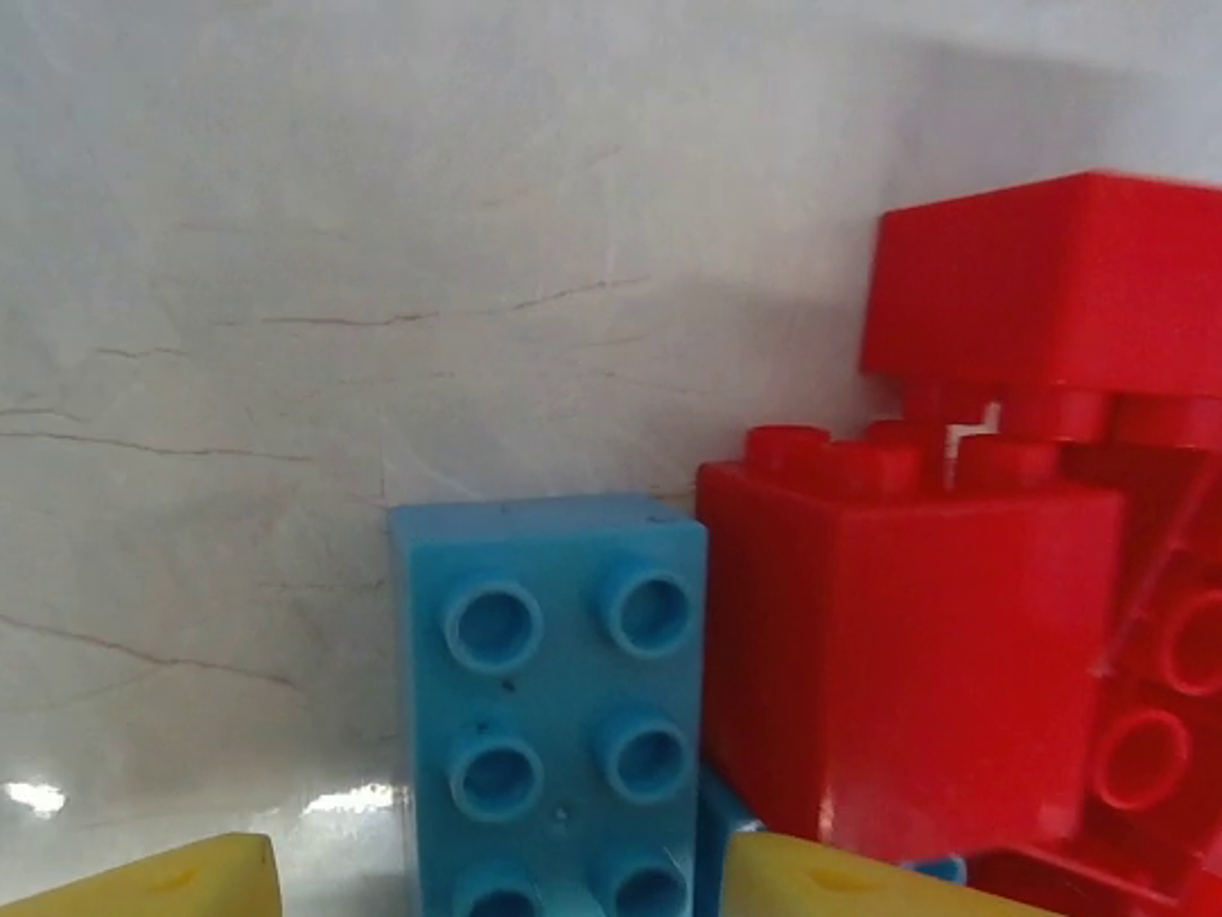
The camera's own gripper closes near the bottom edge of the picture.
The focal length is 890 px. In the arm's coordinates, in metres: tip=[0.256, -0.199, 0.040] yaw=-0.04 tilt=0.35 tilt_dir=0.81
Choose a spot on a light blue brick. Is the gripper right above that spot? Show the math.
Light blue brick: at (552, 771)
Where the gripper would land: (500, 880)
Offset right in the picture: about 0.007 m
Offset up in the picture: about 0.011 m
Picture right, in the arm's axes = (cos(yaw), sin(yaw)) = (cos(-0.04), sin(-0.04)) = (0.999, -0.040)
Picture up, in the arm's axes = (-sin(yaw), cos(yaw)) = (0.040, 0.999)
Move = offset right * picture right + offset up * picture up = 0.007 * (0.999, -0.040) + 0.011 * (0.040, 0.999) = (0.007, 0.011) m
Target = tip + move = (0.256, -0.199) + (0.007, 0.011) = (0.263, -0.188) m
Distance to move = sqrt(0.007^2 + 0.011^2) = 0.013 m
Lined up (within 0.02 m)? 0.013 < 0.02, so yes
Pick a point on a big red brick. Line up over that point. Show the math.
Big red brick: at (913, 656)
Where the gripper would land: (500, 880)
Offset right in the picture: about 0.039 m
Offset up in the picture: about 0.025 m
Picture right, in the arm's axes = (cos(yaw), sin(yaw)) = (cos(-0.04), sin(-0.04)) = (0.999, -0.040)
Picture up, in the arm's axes = (-sin(yaw), cos(yaw)) = (0.040, 0.999)
Move = offset right * picture right + offset up * picture up = 0.039 * (0.999, -0.040) + 0.025 * (0.040, 0.999) = (0.040, 0.023) m
Target = tip + move = (0.256, -0.199) + (0.040, 0.023) = (0.296, -0.176) m
Distance to move = sqrt(0.040^2 + 0.023^2) = 0.046 m
Lined up already (within 0.02 m)? 0.046 >= 0.02, so no
